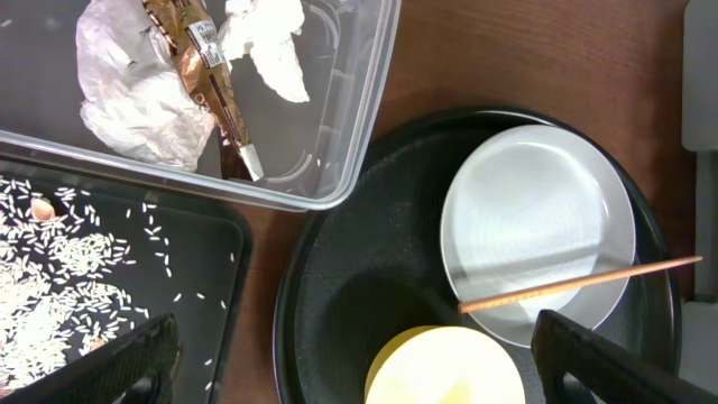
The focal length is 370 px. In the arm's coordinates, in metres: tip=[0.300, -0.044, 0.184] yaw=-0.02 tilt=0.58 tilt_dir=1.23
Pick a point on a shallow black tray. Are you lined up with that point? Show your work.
Shallow black tray: at (365, 290)
Spot straight below the gripper: (307, 268)
Gap right in the picture: about 0.045 m
Gap up in the picture: about -0.018 m
Picture right, in the arm's axes = (cos(yaw), sin(yaw)) = (cos(-0.02), sin(-0.02)) = (1.000, -0.020)
Picture up, in the arm's axes = (-sin(yaw), cos(yaw)) = (0.020, 1.000)
Move = gap right * picture right + gap up * picture up = 0.045 * (1.000, -0.020) + (-0.018) * (0.020, 1.000) = (0.045, -0.019) m
Goal = tip + move = (0.300, -0.044) + (0.045, -0.019) = (0.345, -0.063) m
Length of the move = sqrt(0.045^2 + (-0.019)^2) = 0.049 m
Lined up (within 0.02 m)? 0.049 >= 0.02, so no
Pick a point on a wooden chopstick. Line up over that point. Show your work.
Wooden chopstick: at (514, 296)
Spot straight below the gripper: (307, 268)
Gap right in the picture: about 0.172 m
Gap up in the picture: about -0.025 m
Picture right, in the arm's axes = (cos(yaw), sin(yaw)) = (cos(-0.02), sin(-0.02)) = (1.000, -0.020)
Picture up, in the arm's axes = (-sin(yaw), cos(yaw)) = (0.020, 1.000)
Move = gap right * picture right + gap up * picture up = 0.172 * (1.000, -0.020) + (-0.025) * (0.020, 1.000) = (0.171, -0.028) m
Goal = tip + move = (0.300, -0.044) + (0.171, -0.028) = (0.471, -0.072) m
Length of the move = sqrt(0.171^2 + (-0.028)^2) = 0.173 m
Lined up before the move (within 0.02 m)? 0.173 >= 0.02, so no
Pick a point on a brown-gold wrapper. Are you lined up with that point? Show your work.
Brown-gold wrapper: at (181, 18)
Spot straight below the gripper: (307, 268)
Gap right in the picture: about -0.089 m
Gap up in the picture: about 0.165 m
Picture right, in the arm's axes = (cos(yaw), sin(yaw)) = (cos(-0.02), sin(-0.02)) = (1.000, -0.020)
Picture up, in the arm's axes = (-sin(yaw), cos(yaw)) = (0.020, 1.000)
Move = gap right * picture right + gap up * picture up = -0.089 * (1.000, -0.020) + 0.165 * (0.020, 1.000) = (-0.086, 0.167) m
Goal = tip + move = (0.300, -0.044) + (-0.086, 0.167) = (0.214, 0.123) m
Length of the move = sqrt((-0.086)^2 + 0.167^2) = 0.188 m
Lined up (within 0.02 m)? 0.188 >= 0.02, so no
